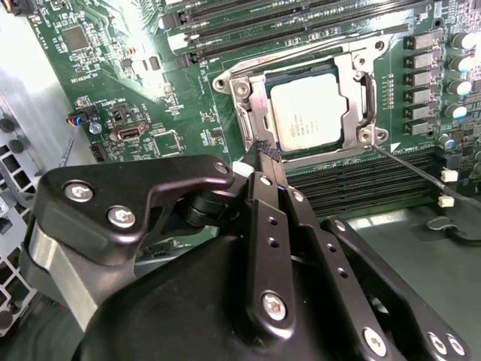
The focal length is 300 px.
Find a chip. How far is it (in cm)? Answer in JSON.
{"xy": [76, 39], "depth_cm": 16.9}
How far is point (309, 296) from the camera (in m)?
0.083
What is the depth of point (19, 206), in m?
0.207
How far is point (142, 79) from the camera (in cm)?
17.9
